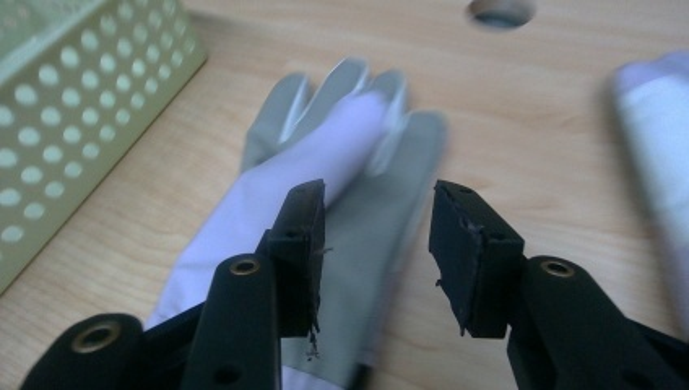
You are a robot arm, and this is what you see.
closer to viewer the surface at (613, 212) vs the surface at (488, 91): The surface at (613, 212).
camera range to the surface at (618, 312): 2 inches.
camera depth of the surface at (108, 25): 8 inches.
the surface at (488, 91) → the surface at (108, 25) length: 9 inches.
